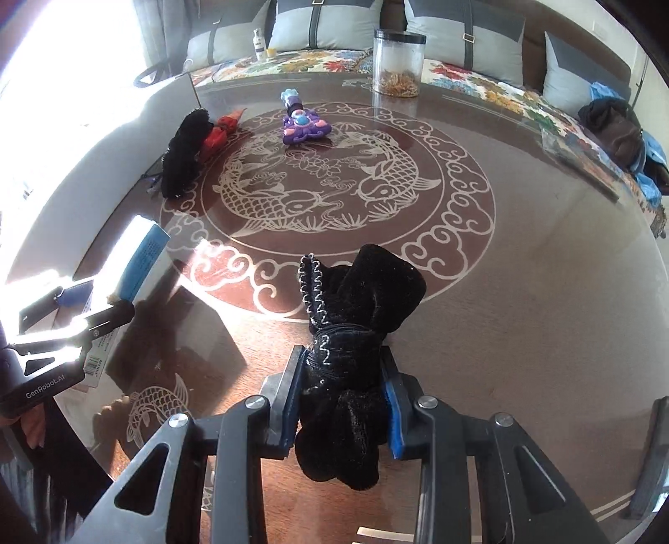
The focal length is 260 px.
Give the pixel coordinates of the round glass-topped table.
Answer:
[544,293]

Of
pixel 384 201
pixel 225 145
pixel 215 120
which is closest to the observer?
pixel 384 201

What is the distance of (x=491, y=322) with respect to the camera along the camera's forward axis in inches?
6.17

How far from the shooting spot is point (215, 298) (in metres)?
0.174

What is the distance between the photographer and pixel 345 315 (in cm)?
11.8

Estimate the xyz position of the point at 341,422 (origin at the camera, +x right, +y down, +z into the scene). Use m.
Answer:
(0.001, 0.049, 0.085)

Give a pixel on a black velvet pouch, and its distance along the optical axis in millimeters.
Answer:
(364, 285), 123 millimeters

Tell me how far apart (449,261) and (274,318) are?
132mm

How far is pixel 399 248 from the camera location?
18.6 centimetres

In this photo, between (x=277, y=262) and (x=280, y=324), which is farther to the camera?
(x=277, y=262)

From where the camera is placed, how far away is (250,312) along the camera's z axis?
0.168 meters

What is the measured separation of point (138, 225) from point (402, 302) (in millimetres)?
197

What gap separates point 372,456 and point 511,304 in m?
0.151

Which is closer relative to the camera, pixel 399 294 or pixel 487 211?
pixel 399 294

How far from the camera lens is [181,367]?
151 mm

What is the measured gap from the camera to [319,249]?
0.188 m

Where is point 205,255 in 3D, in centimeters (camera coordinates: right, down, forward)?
(-11.0, -2.7, 19.2)

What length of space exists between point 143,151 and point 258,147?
186 mm

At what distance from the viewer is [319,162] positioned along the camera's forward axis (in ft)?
0.783
